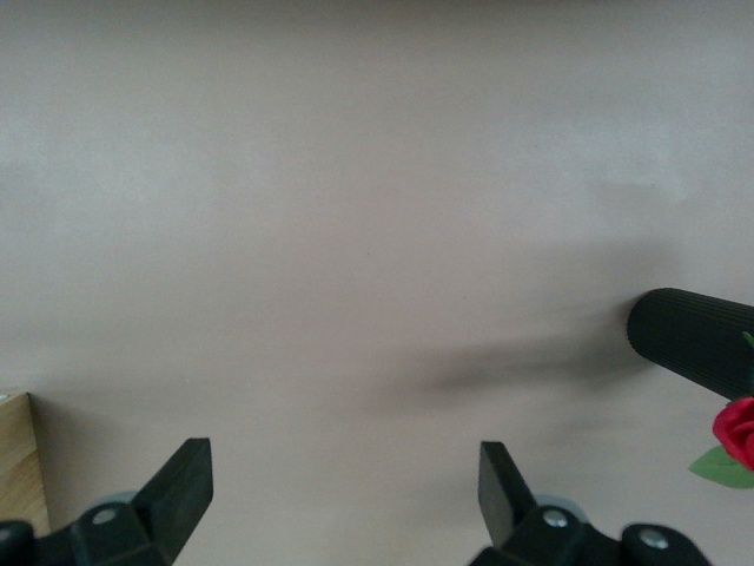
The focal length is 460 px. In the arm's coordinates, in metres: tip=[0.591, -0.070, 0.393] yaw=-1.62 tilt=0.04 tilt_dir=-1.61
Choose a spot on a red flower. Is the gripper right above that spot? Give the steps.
Red flower: pixel (734, 423)
Going straight down, the gripper lands at: (356, 296)
Offset right in the picture ≈ 0.236 m
Offset up in the picture ≈ -0.043 m
Picture right, in the arm's axes = (cos(yaw), sin(yaw)) = (cos(-1.62), sin(-1.62)) = (-0.049, -0.999)
Picture up, in the arm's axes = (-sin(yaw), cos(yaw)) = (0.999, -0.049)
Move = offset right * picture right + offset up * picture up = 0.236 * (-0.049, -0.999) + (-0.043) * (0.999, -0.049) = (-0.055, -0.234) m
Target = tip + move = (0.591, -0.070) + (-0.055, -0.234) = (0.536, -0.304) m
Length of the move = sqrt((-0.055)^2 + (-0.234)^2) = 0.240 m
Lined up (within 0.02 m)? 0.240 >= 0.02, so no
